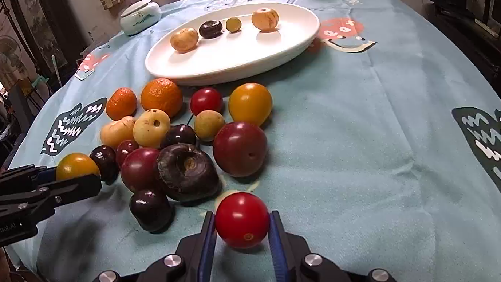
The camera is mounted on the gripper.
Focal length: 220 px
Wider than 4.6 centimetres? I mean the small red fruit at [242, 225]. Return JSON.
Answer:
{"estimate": false}
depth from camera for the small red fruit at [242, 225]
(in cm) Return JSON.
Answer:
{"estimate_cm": 10.8}
